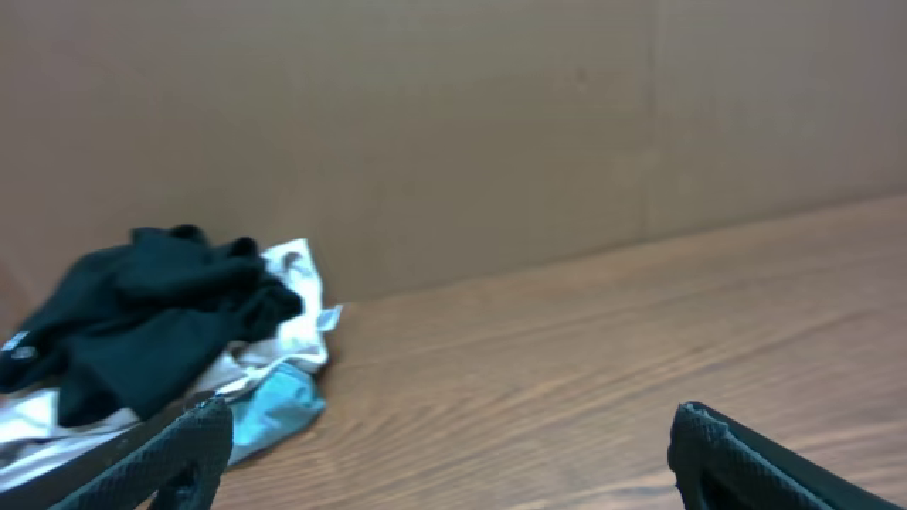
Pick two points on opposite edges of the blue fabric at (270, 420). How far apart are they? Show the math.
Actual span ≈ 4.9 cm
Edge pixels: (255, 390), (281, 440)
Span in the image = √((281 − 255)² + (440 − 390)²) = 56 px
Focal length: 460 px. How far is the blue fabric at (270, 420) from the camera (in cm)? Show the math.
Depth = focal length × actual span / span in the image = 460 × 4.9 / 56 = 40.2 cm
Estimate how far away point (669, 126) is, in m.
0.618
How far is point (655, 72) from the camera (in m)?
0.585
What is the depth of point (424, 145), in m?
0.564
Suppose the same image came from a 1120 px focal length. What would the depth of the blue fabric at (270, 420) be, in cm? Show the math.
Depth = focal length × actual span / span in the image = 1120 × 4.9 / 56 = 98.0 cm
